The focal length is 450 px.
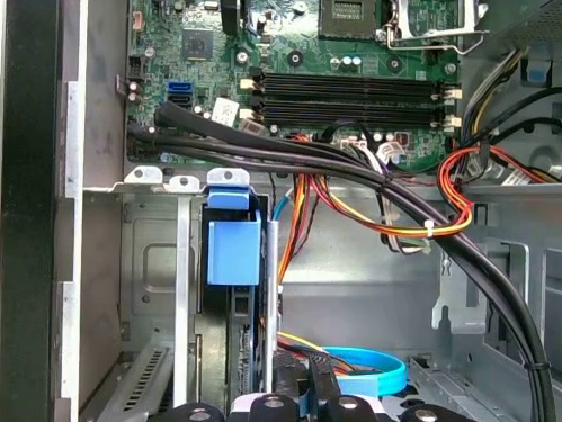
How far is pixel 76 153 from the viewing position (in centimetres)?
16.8

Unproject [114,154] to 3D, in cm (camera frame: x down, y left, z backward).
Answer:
(-3.7, 11.0, -29.0)

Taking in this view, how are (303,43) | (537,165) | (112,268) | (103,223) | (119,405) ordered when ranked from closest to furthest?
(119,405), (103,223), (112,268), (303,43), (537,165)

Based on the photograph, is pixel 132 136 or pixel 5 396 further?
pixel 132 136

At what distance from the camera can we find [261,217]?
19.7cm

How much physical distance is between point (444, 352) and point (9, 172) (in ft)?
1.071

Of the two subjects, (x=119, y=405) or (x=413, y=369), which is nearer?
(x=119, y=405)

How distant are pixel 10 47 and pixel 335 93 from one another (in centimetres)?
21.7

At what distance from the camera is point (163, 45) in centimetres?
31.6

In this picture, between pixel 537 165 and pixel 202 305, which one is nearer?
pixel 202 305

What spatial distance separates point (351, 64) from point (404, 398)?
23.7 cm

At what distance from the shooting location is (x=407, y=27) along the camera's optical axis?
32.3 cm

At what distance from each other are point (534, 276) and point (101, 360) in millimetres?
256

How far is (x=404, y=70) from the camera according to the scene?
1.096 feet

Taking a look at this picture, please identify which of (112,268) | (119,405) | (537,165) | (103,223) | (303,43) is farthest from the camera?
(537,165)

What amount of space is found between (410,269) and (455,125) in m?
0.118

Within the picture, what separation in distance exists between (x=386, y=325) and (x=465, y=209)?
13.2cm

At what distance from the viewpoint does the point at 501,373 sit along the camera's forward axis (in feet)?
0.931

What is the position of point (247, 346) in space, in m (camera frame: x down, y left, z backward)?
(0.058, 0.015, -0.194)

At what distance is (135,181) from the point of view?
0.180 meters

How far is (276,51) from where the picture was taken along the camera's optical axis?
32.4 centimetres

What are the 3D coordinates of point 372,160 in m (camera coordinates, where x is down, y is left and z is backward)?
(-0.033, -0.059, -0.290)

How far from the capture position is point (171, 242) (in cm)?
33.6
